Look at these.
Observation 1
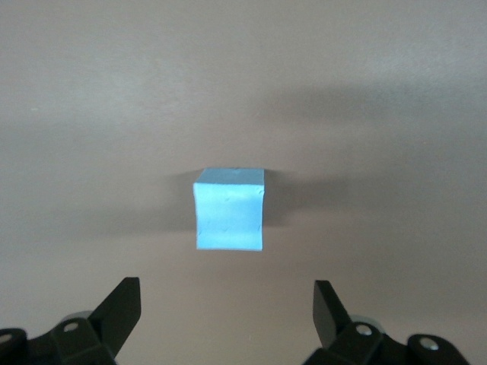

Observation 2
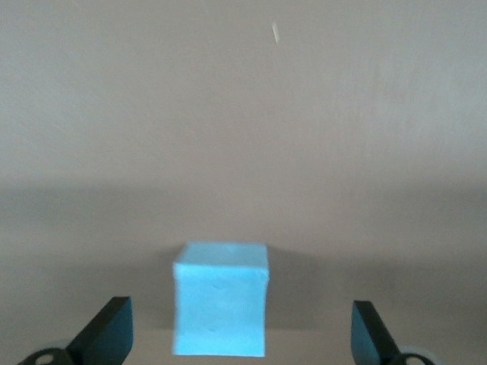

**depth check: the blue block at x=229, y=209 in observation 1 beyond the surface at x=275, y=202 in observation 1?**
No

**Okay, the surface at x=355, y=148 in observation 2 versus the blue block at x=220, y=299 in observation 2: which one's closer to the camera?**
It's the blue block at x=220, y=299 in observation 2.

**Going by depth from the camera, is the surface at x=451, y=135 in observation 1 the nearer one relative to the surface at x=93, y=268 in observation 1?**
Yes

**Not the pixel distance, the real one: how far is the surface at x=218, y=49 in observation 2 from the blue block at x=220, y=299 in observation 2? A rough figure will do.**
That's roughly 178 millimeters.

